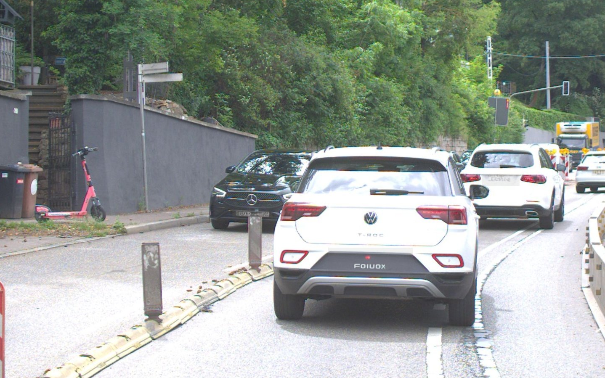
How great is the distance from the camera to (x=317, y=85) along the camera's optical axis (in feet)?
131

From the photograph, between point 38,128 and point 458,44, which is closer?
point 38,128

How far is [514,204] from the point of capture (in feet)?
87.1

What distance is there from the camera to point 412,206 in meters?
11.7

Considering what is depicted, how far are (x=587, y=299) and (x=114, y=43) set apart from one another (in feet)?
50.7

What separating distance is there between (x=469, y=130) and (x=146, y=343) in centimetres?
6183

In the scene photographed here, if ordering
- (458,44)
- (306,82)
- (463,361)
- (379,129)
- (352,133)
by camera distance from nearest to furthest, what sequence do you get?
(463,361)
(306,82)
(352,133)
(379,129)
(458,44)

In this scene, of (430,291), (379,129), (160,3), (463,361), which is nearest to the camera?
(463,361)

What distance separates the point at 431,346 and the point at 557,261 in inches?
364

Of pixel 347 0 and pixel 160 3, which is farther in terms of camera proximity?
pixel 347 0

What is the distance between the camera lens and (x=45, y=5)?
33799mm

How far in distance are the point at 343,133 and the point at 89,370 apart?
1368 inches

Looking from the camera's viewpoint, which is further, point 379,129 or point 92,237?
point 379,129

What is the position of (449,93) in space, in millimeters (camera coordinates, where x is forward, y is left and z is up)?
(64349, -6573, 4220)

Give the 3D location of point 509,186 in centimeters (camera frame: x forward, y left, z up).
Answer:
(2678, -385, 6)

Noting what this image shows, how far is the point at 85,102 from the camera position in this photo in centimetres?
2896

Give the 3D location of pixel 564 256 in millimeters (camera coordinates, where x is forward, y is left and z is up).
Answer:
(21212, -3851, -986)

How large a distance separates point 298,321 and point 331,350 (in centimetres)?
112

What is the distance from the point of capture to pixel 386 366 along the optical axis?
10.5 metres

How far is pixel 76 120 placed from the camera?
91.2ft

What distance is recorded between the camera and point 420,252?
11659mm

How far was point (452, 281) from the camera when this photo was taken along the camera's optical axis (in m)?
11.6

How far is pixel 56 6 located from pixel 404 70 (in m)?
23.2
